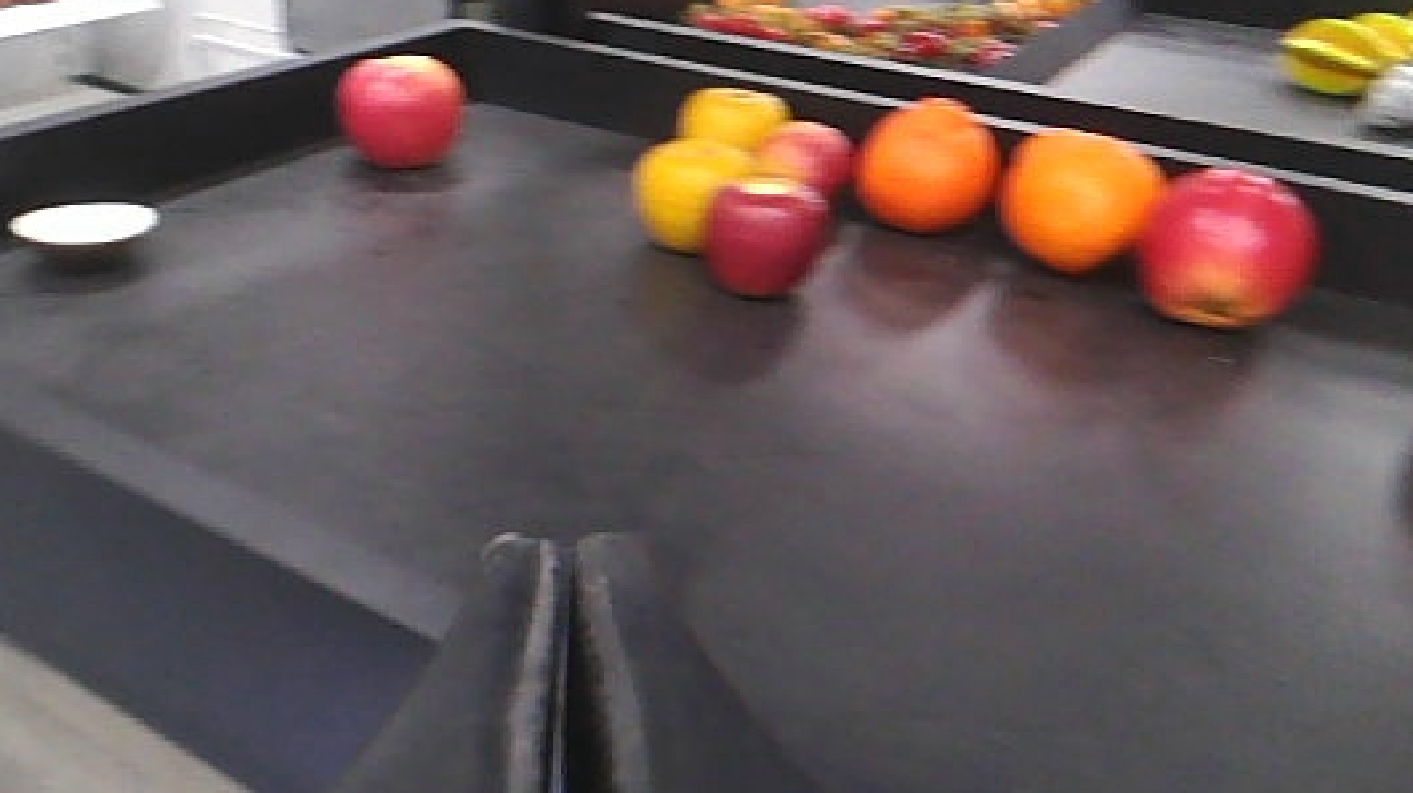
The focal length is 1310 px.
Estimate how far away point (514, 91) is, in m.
1.233
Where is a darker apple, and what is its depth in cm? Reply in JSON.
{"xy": [767, 235], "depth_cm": 82.2}
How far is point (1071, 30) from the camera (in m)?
1.419
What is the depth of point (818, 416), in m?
0.712
